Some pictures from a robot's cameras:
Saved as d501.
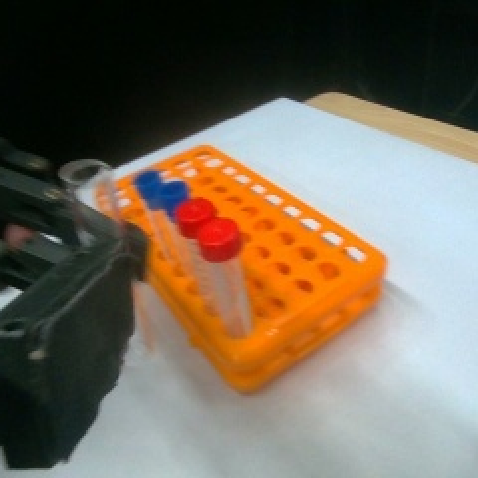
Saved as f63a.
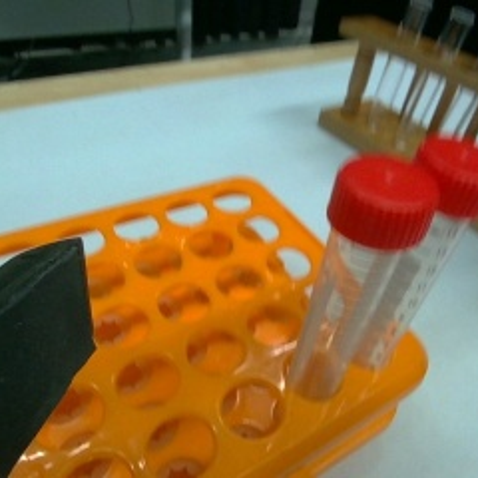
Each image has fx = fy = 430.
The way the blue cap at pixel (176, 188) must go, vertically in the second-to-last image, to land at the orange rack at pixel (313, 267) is down.
